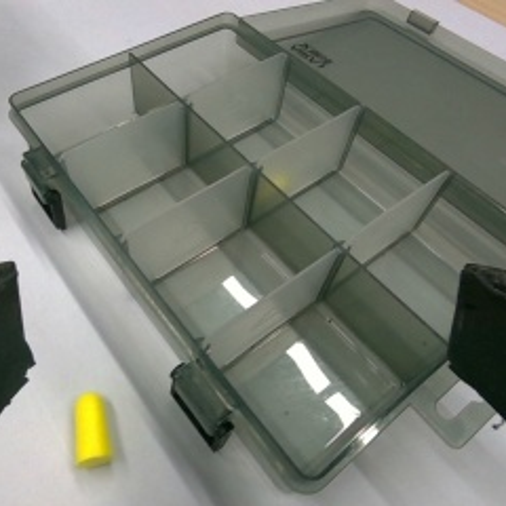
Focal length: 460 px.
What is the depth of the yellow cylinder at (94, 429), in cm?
15.8
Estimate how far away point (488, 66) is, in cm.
28.7
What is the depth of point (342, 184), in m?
0.23
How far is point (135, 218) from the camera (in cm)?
21.9
